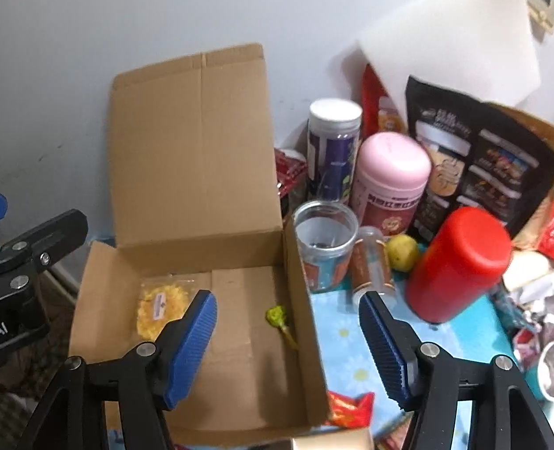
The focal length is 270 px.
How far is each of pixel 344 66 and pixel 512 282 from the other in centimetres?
41.1

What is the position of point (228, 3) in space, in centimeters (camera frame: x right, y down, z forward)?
(-6.6, -28.0, 25.5)

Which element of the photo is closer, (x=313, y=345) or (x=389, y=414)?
(x=313, y=345)

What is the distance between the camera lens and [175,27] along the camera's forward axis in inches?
10.63

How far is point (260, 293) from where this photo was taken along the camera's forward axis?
368 millimetres

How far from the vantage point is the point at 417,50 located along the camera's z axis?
0.928 ft

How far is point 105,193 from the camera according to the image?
1.524 ft

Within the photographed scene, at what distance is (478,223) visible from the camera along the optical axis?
245 mm

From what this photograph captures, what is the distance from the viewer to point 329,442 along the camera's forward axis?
195mm

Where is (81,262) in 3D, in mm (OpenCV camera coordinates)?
(-562, 109, 628)

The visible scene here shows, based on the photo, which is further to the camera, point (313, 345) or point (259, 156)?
point (259, 156)

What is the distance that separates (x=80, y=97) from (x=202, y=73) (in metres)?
0.218

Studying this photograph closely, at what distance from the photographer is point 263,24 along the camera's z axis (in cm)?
28.3

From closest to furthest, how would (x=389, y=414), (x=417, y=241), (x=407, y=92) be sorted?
(x=389, y=414), (x=407, y=92), (x=417, y=241)

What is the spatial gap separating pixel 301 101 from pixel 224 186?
17.7 centimetres

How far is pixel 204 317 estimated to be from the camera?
4.16 inches

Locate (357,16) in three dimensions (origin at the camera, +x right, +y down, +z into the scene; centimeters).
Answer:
(10.4, -28.0, 27.3)

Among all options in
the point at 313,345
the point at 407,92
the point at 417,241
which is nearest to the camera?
the point at 313,345

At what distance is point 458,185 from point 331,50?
0.254 meters

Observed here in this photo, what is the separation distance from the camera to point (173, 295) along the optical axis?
1.103ft

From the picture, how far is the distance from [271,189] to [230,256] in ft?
0.363

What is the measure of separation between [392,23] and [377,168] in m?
0.211

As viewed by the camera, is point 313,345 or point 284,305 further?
point 284,305
